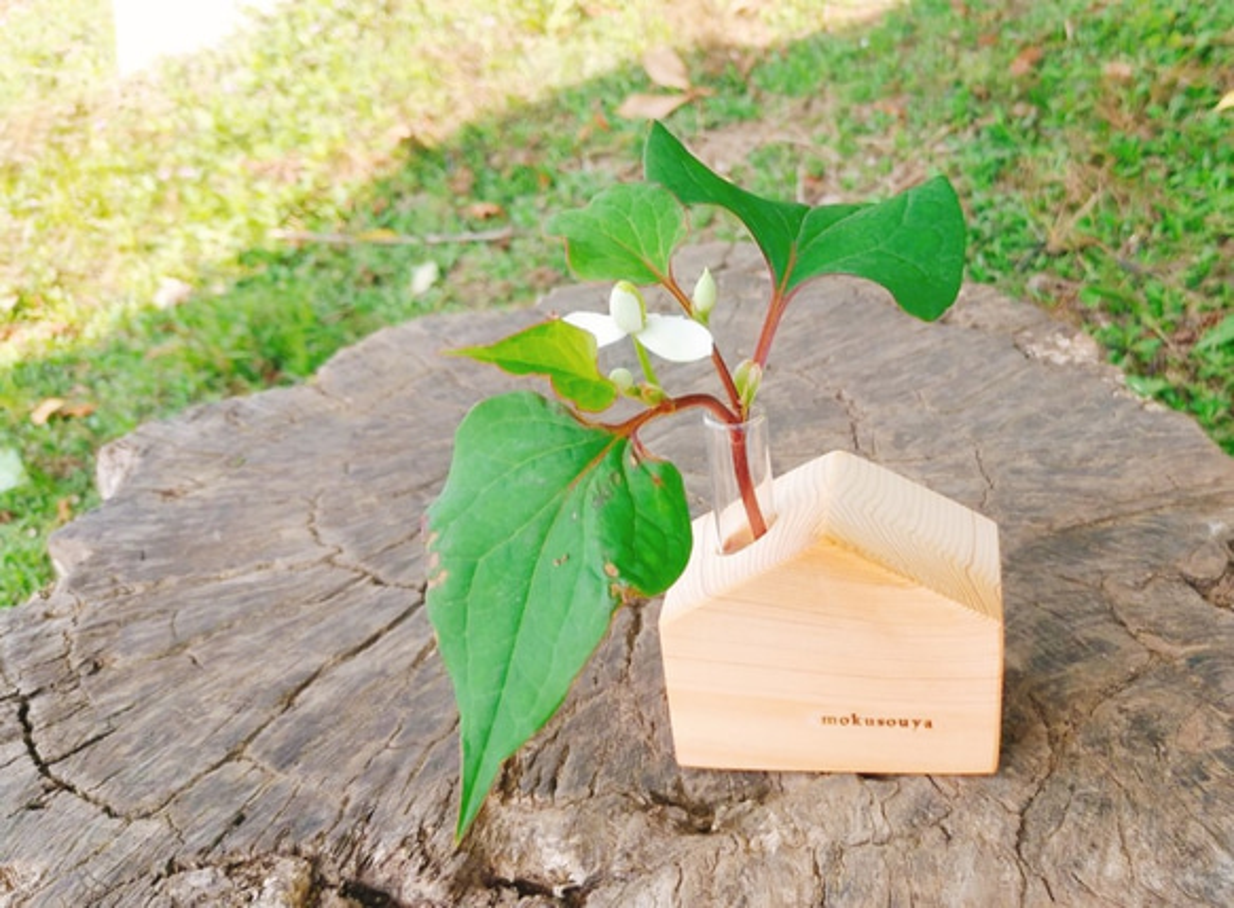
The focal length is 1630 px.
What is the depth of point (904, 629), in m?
0.356
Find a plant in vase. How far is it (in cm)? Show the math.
Location: (591, 473)
Edge pixels: (458, 828), (934, 180)
Size in pixels = sqrt((934 - 458)**2 + (828 - 180)**2) = 804 px
Real size ~ 15.4 cm
Distance from the camera = focal length * real size / size in pixels = 1630 * 15.4 / 804 = 31.2 cm
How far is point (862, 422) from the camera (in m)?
0.495
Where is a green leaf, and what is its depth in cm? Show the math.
Location: (538, 566)
Edge pixels: (458, 832), (581, 426)
Size in pixels = sqrt((581 - 458)**2 + (832 - 426)**2) = 424 px
Real size ~ 8.0 cm
Distance from the camera = focal length * real size / size in pixels = 1630 * 8.0 / 424 = 30.8 cm
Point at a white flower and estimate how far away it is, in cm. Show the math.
Location: (644, 327)
Edge pixels: (572, 312), (710, 346)
Size in pixels = sqrt((710 - 572)**2 + (346 - 312)**2) = 142 px
Real size ~ 2.8 cm
Distance from the camera = focal length * real size / size in pixels = 1630 * 2.8 / 142 = 32.1 cm
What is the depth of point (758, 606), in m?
0.360
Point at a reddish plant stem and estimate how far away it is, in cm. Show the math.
Location: (733, 443)
Edge pixels: (663, 401), (765, 517)
Size in pixels = sqrt((765 - 663)**2 + (517 - 401)**2) = 154 px
Real size ~ 3.3 cm
Distance from the camera = focal length * real size / size in pixels = 1630 * 3.3 / 154 = 34.9 cm
